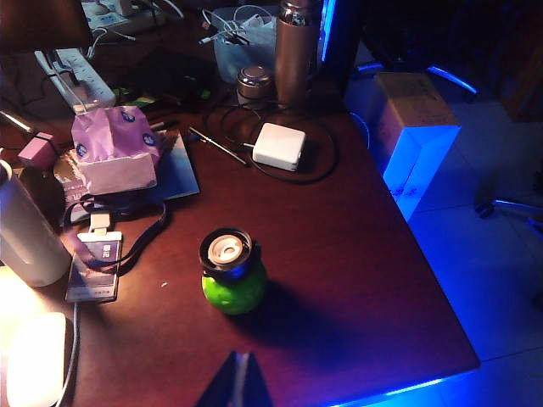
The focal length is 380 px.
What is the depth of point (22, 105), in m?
0.723
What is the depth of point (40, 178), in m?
0.571
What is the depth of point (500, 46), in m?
2.004
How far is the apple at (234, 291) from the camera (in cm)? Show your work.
Actual size ≈ 7.3 cm
Endpoints: (208, 299), (266, 282)
Apparent size = √((266 − 208)² + (299 − 282)²) = 60 px
Distance from the camera = focal length × actual size / apparent size = 380 × 7.3 / 60 = 46.2 cm
